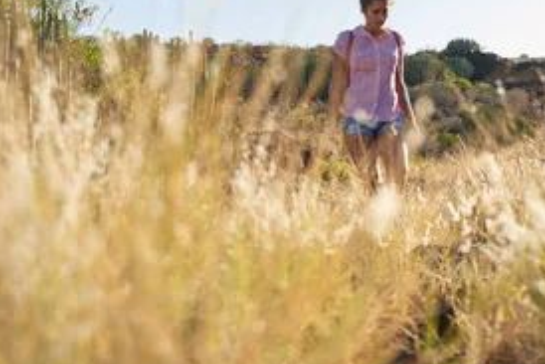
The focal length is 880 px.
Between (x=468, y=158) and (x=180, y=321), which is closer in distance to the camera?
(x=180, y=321)

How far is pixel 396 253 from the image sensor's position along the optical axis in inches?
167

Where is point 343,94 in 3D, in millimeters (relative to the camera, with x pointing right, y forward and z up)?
(544, 6777, 674)

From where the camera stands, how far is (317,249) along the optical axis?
3276 mm

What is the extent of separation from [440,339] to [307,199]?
887mm

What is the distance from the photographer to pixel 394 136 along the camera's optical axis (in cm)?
618

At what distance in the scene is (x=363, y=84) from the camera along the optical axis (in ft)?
20.2

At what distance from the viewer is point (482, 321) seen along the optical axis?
10.8 ft

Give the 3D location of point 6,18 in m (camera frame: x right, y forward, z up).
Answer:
(-1.96, 6.83, 1.22)

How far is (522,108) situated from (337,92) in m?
13.6

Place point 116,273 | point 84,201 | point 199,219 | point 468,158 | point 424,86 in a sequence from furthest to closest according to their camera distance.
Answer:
point 424,86 > point 468,158 > point 199,219 > point 84,201 > point 116,273

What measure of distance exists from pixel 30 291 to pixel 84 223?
1.89 ft

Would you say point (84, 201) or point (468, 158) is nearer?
point (84, 201)

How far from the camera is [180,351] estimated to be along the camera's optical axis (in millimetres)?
2271

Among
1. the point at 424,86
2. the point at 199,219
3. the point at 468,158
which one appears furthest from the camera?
the point at 424,86

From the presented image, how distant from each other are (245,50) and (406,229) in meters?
18.5

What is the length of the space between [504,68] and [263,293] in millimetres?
23347

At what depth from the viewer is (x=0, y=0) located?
7.30m

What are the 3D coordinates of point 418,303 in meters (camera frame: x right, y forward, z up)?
(0.71, 4.30, -0.59)

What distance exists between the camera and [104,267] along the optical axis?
222 cm

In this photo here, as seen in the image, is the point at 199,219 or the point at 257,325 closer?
the point at 257,325

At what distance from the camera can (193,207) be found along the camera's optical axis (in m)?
3.10

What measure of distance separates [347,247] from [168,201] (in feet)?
5.83
